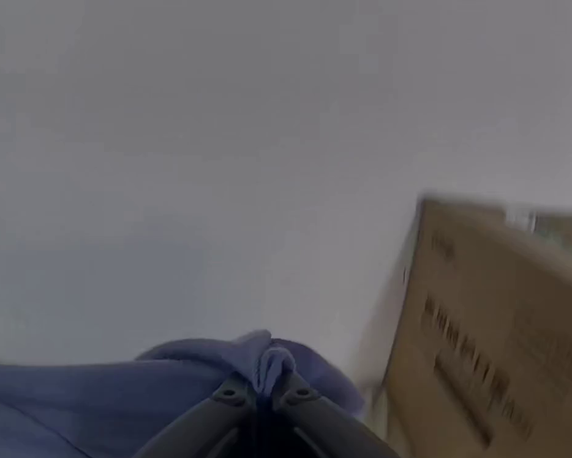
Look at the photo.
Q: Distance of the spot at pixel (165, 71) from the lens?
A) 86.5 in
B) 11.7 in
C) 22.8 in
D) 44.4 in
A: C) 22.8 in
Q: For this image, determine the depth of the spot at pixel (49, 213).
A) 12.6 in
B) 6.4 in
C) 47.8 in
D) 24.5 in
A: D) 24.5 in
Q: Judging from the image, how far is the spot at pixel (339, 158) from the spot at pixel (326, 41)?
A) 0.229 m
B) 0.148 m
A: A) 0.229 m
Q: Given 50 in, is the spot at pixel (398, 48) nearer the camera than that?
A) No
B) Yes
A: B) Yes
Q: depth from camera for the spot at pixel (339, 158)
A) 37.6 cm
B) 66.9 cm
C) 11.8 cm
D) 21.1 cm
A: B) 66.9 cm
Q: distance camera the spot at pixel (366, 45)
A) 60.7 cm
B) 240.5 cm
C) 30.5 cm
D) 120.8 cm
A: A) 60.7 cm
